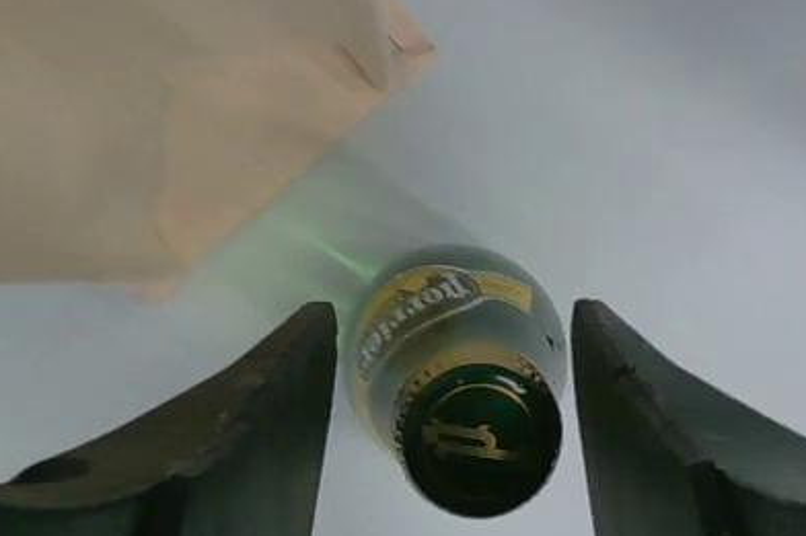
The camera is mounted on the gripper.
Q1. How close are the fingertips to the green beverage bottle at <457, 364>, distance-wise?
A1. ~20 millimeters

